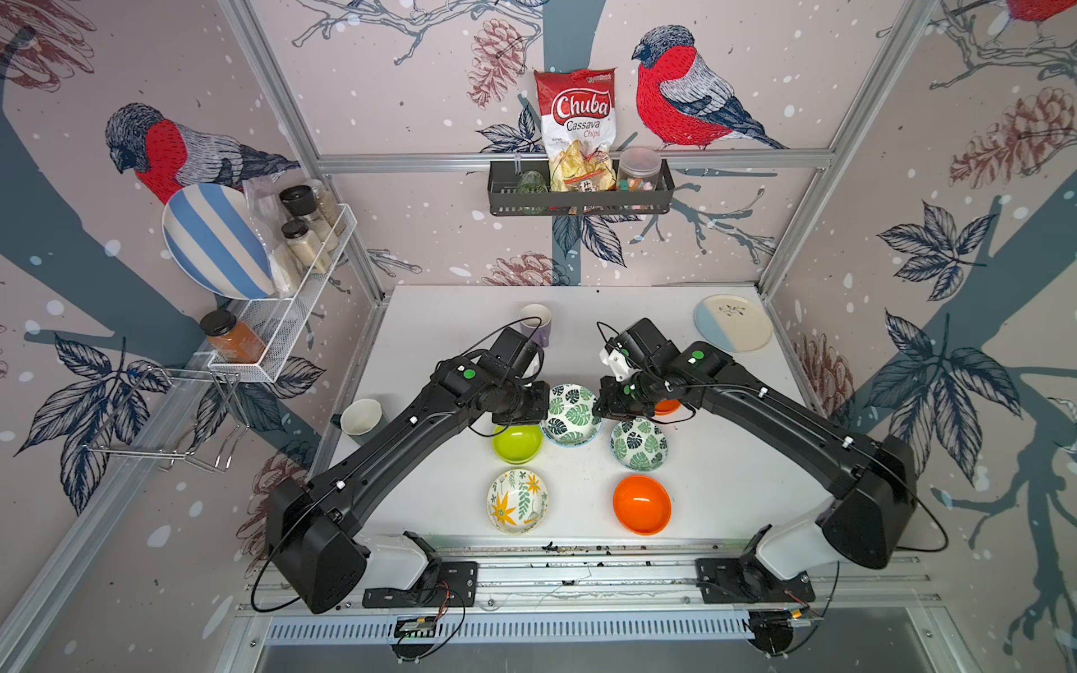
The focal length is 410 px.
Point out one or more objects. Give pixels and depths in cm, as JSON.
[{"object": "green item in basket", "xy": [526, 185], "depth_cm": 93.4}, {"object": "red cassava chips bag", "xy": [578, 108], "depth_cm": 80.4}, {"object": "orange spice jar", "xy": [229, 340], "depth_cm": 61.9}, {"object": "white wire shelf rack", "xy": [272, 318], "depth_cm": 75.7}, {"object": "blue striped plate", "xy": [213, 230], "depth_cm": 68.0}, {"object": "clear plastic container", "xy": [639, 166], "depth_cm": 83.0}]
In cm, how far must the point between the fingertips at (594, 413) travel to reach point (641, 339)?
22.8
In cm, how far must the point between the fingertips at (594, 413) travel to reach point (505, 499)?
26.7
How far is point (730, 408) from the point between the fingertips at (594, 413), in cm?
29.9
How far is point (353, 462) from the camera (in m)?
0.440
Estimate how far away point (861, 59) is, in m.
0.808
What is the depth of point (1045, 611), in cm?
57.6
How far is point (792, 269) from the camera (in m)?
1.163
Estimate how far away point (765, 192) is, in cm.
106.5
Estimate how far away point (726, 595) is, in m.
0.727
